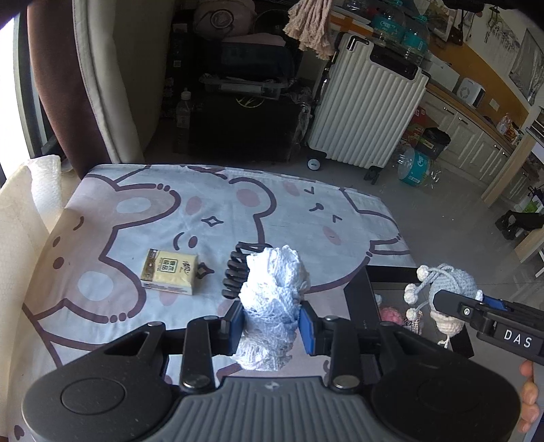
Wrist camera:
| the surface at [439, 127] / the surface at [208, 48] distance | 144.6 centimetres |
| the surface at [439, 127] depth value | 124.1 centimetres |
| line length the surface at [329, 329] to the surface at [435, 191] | 142.8 centimetres |
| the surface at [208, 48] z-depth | 60.9 centimetres |
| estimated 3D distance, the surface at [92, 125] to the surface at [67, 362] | 40.6 centimetres |
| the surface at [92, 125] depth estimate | 34.6 centimetres |
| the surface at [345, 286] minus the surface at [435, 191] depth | -76.3 centimetres |
